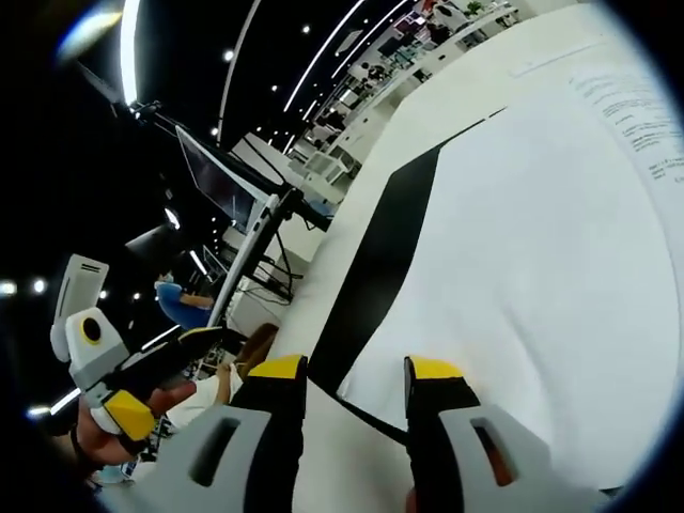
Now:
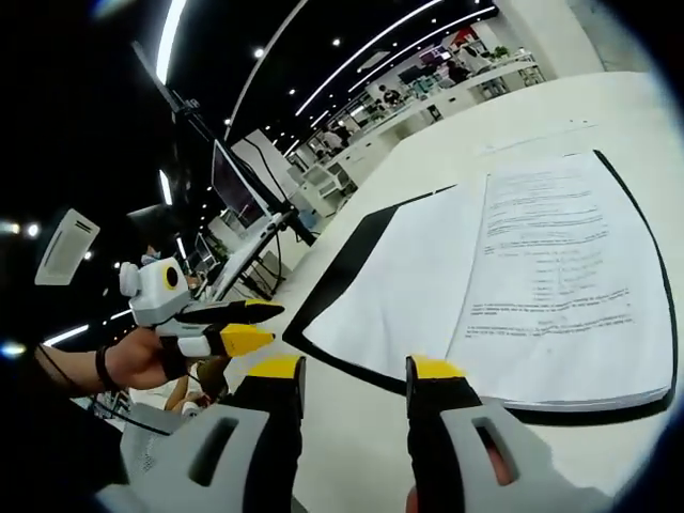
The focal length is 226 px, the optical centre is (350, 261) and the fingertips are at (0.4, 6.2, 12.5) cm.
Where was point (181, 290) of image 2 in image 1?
[109, 343]
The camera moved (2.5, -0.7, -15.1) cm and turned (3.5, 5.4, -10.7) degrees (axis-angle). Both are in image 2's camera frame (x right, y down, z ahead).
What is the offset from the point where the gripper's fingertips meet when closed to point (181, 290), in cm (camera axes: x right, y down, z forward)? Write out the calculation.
In image 1: (109, 343)
Lens distortion: too large to triangulate
Depth ≈ 21.6 cm
Right of the camera ≈ -20.4 cm
Down from the camera ≈ 3.4 cm
Offset = (right, down, depth) - fingertips = (-20.4, 3.4, 21.6) - (0.4, 6.2, 12.5) = (-20.8, -2.8, 9.1) cm
Would closing now pinch that exact spot? no
